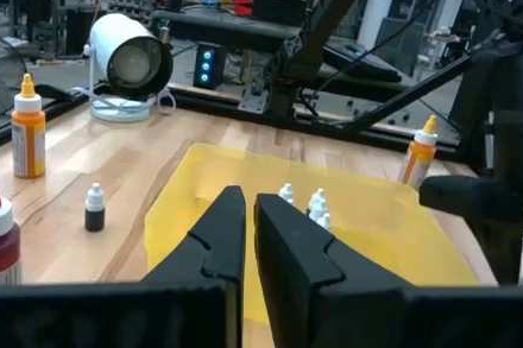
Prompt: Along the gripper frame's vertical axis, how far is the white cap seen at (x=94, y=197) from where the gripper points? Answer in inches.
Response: The TCP, moving up or down in the gripper's own frame to center on the white cap seen at (x=94, y=197), needs to go 5.4 in down.

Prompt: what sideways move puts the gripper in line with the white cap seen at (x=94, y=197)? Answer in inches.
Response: In the left-right direction, the white cap seen at (x=94, y=197) is displaced from the claw by 5.5 in left.

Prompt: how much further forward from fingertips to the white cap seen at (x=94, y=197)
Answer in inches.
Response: To be level with the white cap seen at (x=94, y=197), the gripper must still advance 10.0 in.

